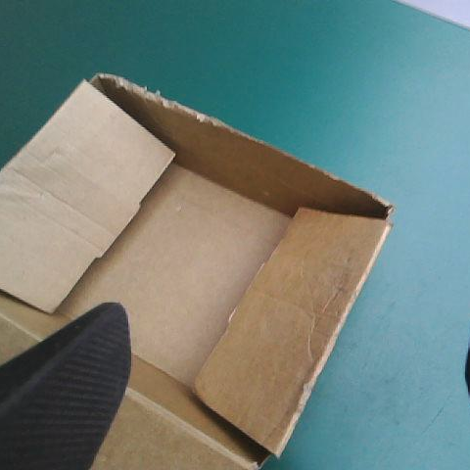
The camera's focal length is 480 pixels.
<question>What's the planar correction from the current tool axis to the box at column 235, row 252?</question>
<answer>59 mm left, 126 mm down.</answer>
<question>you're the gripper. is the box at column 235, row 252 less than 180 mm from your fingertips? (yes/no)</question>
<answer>No.</answer>
